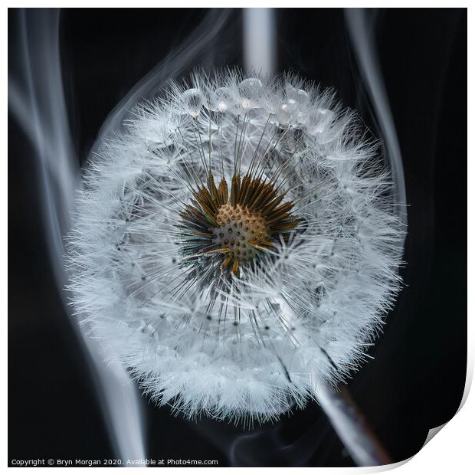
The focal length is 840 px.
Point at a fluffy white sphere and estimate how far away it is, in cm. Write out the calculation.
Pixel: (237, 244)
Edge pixels: (191, 415), (277, 78)
Apparent span = √((277 - 191)² + (415 - 78)²) = 348 px
Real span ≈ 4.4 cm
Depth = focal length · real span / apparent span = 840 · 4.4 / 348 = 10.6 cm
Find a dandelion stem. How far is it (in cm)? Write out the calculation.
Pixel: (352, 426)
Edge pixels: (322, 384), (378, 464)
Apparent span = √((378 - 322)² + (464 - 384)²) = 98 px
Real span ≈ 1.3 cm
Depth = focal length · real span / apparent span = 840 · 1.3 / 98 = 11.1 cm
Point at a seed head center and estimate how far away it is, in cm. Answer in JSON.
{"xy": [240, 230], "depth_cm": 10.6}
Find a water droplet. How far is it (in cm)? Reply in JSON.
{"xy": [293, 106], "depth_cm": 10.6}
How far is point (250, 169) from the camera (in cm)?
11.0
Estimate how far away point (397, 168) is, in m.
0.113
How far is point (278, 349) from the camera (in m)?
0.100
